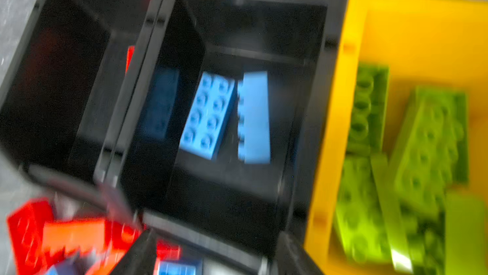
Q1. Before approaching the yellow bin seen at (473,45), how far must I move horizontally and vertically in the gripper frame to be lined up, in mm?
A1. 152 millimeters to the right, then 63 millimeters up.

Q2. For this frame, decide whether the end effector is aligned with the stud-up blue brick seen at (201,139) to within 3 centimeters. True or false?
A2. True.

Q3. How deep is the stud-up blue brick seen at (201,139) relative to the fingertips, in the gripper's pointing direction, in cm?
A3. 9.4 centimeters.

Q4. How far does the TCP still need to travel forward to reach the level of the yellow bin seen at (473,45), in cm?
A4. 6.9 centimeters.

